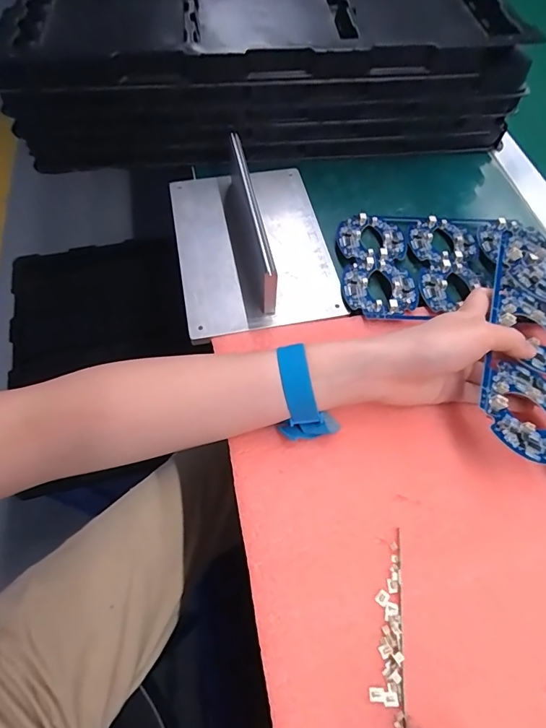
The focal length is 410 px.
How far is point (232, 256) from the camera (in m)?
0.355
